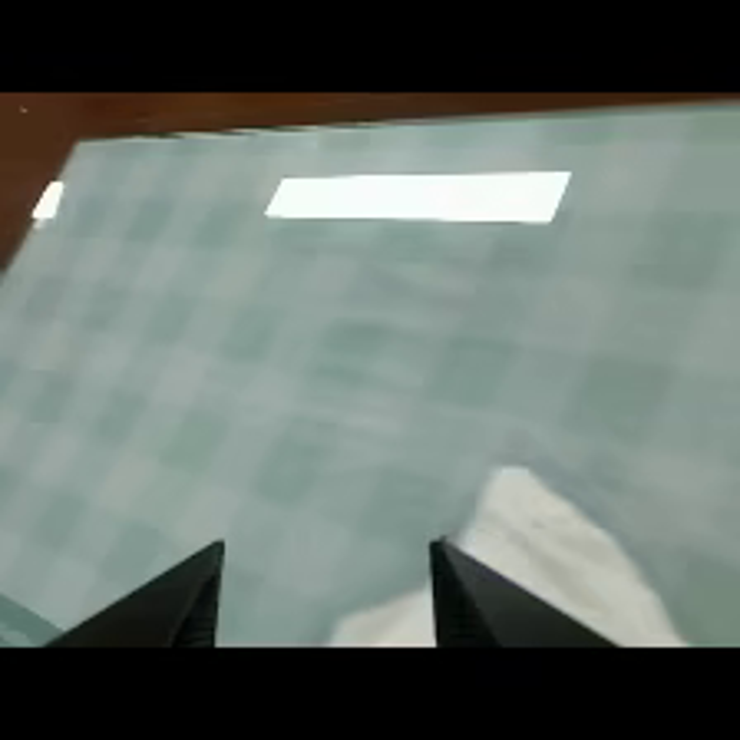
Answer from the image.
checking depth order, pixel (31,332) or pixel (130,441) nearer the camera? Pixel (130,441)
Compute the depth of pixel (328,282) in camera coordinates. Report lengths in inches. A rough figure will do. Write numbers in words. Eighteen inches
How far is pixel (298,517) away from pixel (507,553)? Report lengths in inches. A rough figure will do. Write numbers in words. Five inches
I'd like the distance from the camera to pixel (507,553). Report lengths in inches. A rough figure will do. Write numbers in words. Fourteen inches
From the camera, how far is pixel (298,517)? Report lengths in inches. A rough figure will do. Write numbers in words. Sixteen inches
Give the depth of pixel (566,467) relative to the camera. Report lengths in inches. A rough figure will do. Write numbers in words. Fourteen inches
